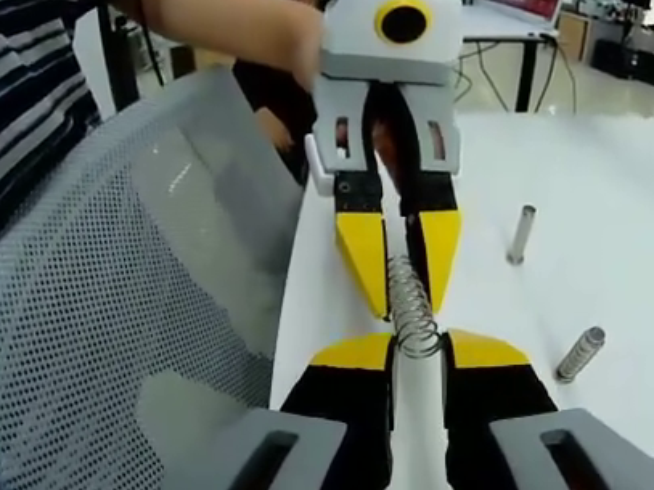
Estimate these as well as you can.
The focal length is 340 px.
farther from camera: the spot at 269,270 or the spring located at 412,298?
the spot at 269,270

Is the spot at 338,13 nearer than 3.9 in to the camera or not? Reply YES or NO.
NO

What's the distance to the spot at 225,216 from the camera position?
11.3 in

